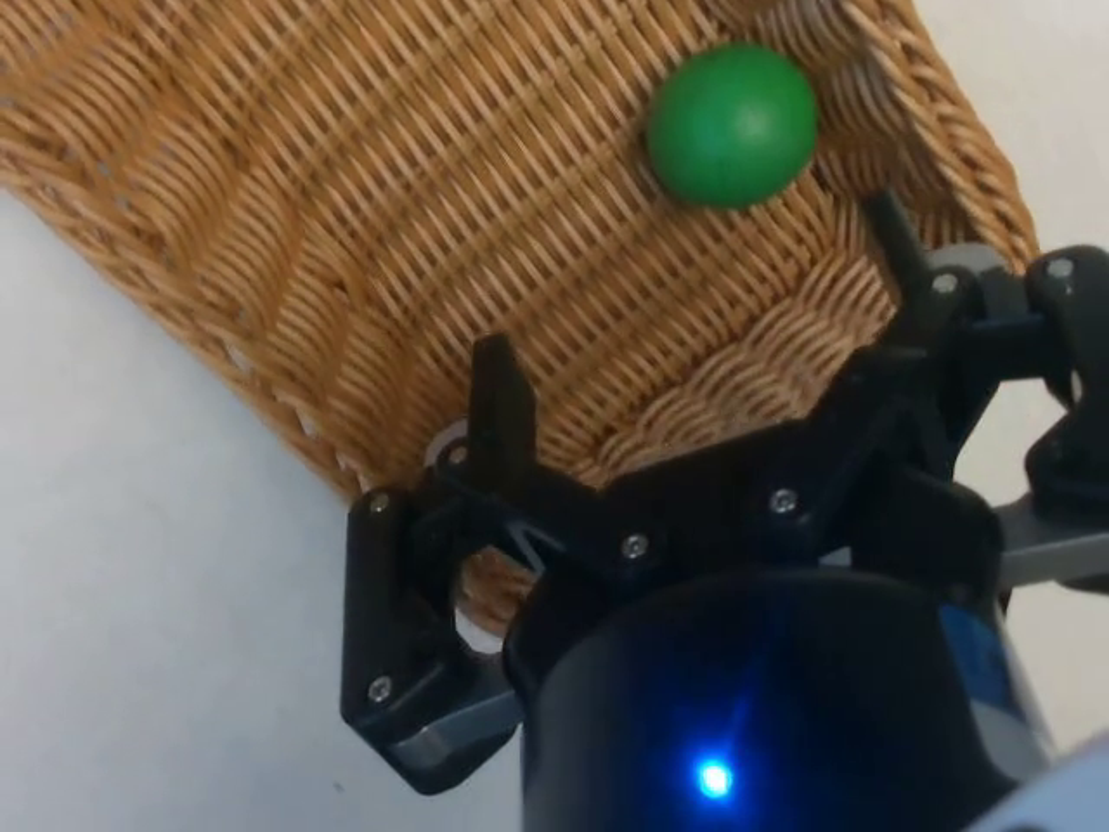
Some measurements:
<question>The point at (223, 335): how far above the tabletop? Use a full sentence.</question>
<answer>Measured up from the tabletop, the point at (223, 335) is at 6 cm.</answer>
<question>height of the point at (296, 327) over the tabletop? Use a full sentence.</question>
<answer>Measured up from the tabletop, the point at (296, 327) is at 4 cm.</answer>
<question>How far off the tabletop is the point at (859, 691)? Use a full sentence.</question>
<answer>The point at (859, 691) is 24 cm above the tabletop.</answer>
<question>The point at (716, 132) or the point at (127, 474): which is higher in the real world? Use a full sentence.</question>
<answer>Of the point at (716, 132) and the point at (127, 474), the point at (716, 132) is higher.</answer>
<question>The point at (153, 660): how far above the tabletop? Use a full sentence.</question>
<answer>The point at (153, 660) is 0 cm above the tabletop.</answer>
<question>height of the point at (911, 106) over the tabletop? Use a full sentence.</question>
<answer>The point at (911, 106) is 6 cm above the tabletop.</answer>
